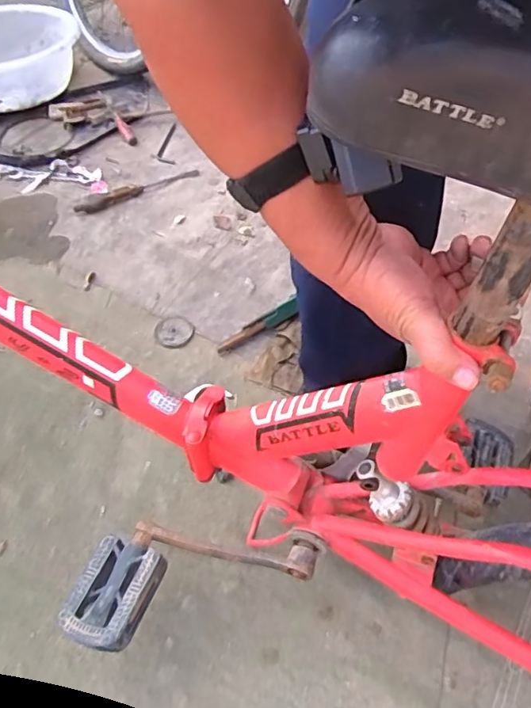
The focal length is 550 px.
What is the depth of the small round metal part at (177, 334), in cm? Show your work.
Endpoints: (153, 331), (195, 331)
Actual size ≈ 6.5 cm
Apparent size = 195 - 153 = 42 px
Distance from the camera = focal length · actual size / apparent size = 550 · 6.5 / 42 = 85.1 cm
